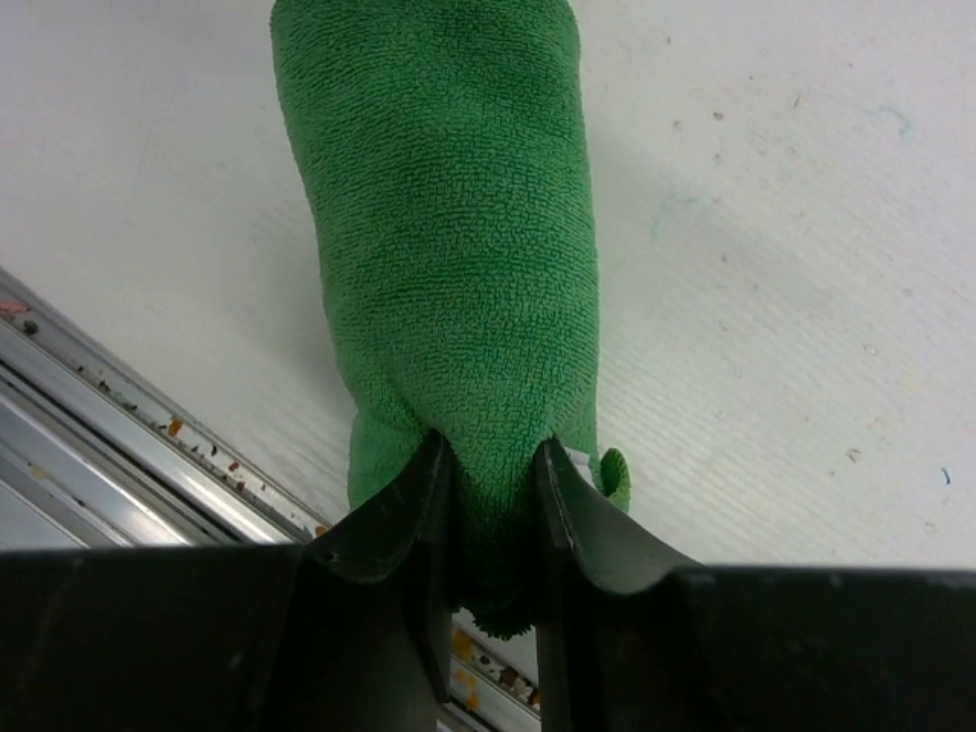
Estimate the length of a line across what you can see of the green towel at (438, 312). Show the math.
Actual size: about 6.3 cm
Edge pixels: (331, 324), (596, 295)
Size in the image = sqrt((596 - 331)^2 + (324 - 295)^2) = 267 px
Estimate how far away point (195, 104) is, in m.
0.199
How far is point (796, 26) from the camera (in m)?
0.215
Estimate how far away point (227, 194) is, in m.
0.194
